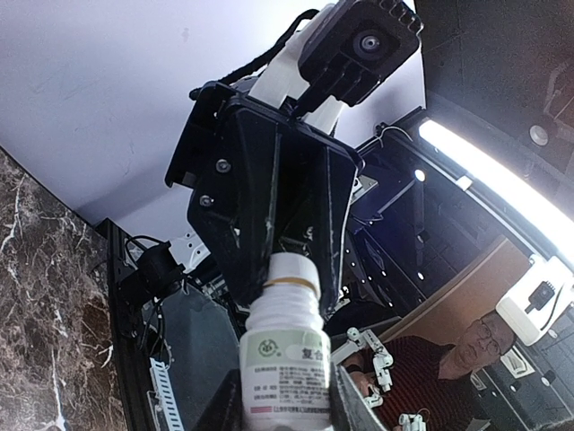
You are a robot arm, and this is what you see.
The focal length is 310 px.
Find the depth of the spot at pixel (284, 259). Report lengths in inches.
4.1 inches
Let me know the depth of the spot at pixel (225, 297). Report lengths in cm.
110.1 centimetres
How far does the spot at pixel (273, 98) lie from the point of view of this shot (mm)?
158 millimetres
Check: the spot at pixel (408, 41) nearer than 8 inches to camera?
yes
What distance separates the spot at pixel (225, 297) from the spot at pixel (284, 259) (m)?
1.056 metres
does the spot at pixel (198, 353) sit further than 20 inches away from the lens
yes
